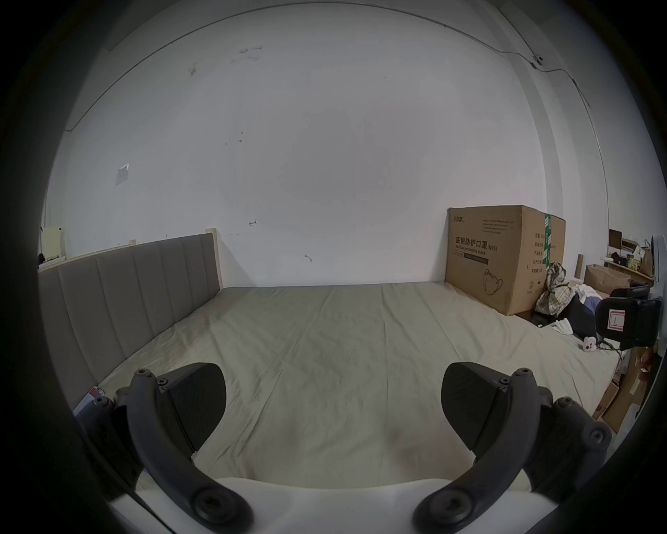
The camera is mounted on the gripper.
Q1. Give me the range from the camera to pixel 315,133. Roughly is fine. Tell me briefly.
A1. Depth: 1000 mm.

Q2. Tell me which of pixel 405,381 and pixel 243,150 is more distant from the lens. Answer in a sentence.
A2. My answer is pixel 243,150.

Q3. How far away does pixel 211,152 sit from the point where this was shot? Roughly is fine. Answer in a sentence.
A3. It's roughly 973 mm from the lens.

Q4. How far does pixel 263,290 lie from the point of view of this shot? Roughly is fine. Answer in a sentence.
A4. Its depth is about 1093 mm.

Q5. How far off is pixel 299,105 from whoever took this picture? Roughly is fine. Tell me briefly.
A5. 945 mm or so.

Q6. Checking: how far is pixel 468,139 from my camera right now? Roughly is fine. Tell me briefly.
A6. 1004 mm from the camera.

